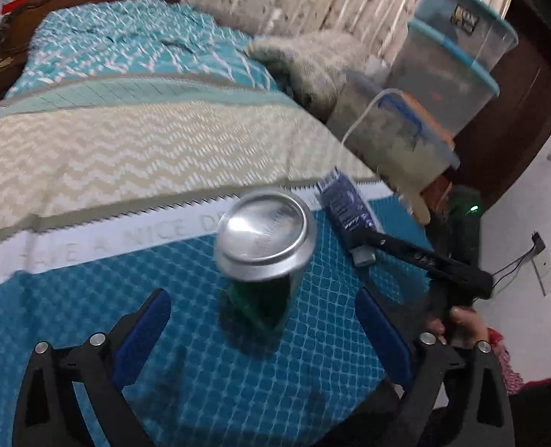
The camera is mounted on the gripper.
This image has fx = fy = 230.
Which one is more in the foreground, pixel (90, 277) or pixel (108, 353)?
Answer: pixel (108, 353)
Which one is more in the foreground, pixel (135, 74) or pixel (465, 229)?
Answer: pixel (465, 229)
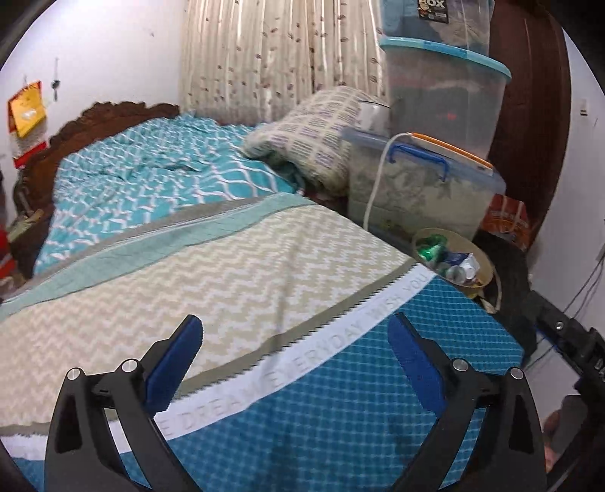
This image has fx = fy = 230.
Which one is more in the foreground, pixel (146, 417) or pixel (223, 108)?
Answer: pixel (146, 417)
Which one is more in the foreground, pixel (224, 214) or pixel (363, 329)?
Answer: pixel (363, 329)
